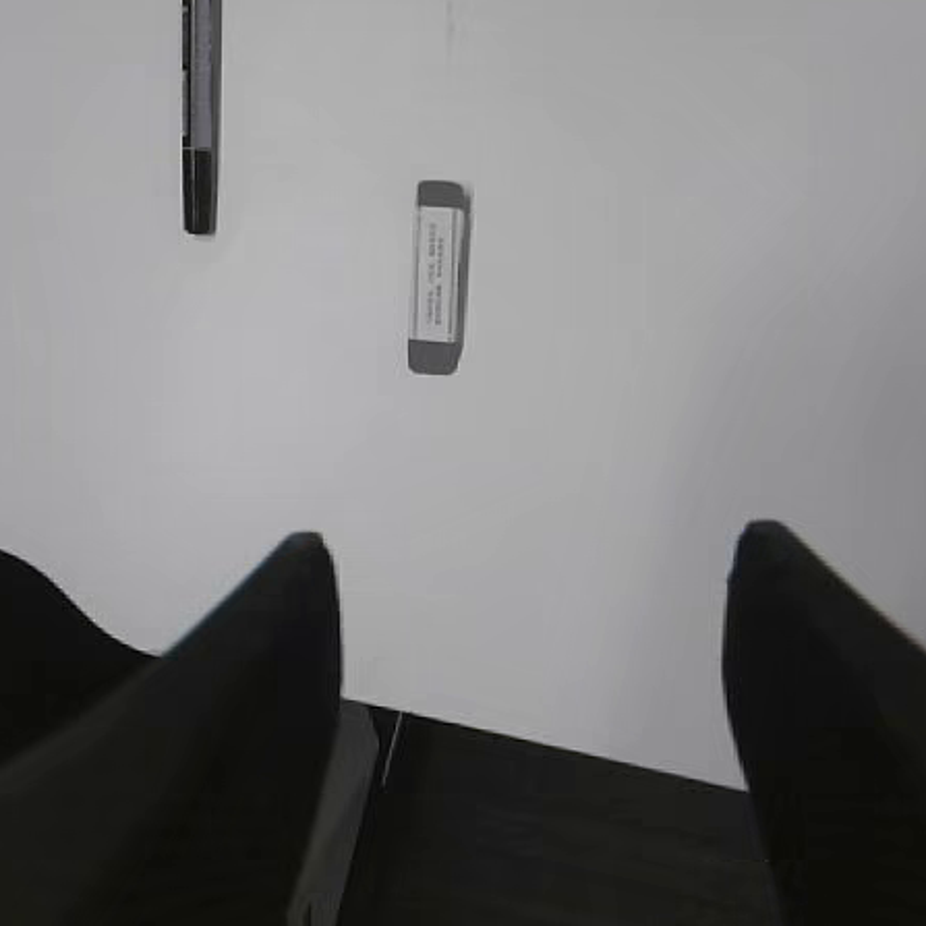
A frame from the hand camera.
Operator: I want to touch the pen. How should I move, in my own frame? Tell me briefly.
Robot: I'd say 106 mm left, 28 mm up and 255 mm forward.
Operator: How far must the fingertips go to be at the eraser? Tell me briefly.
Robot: approx 231 mm
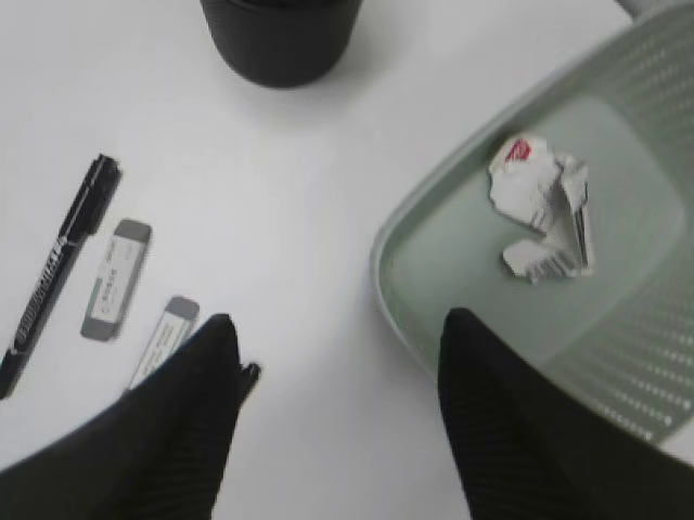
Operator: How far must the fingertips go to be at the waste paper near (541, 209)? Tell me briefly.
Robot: approx 217 mm
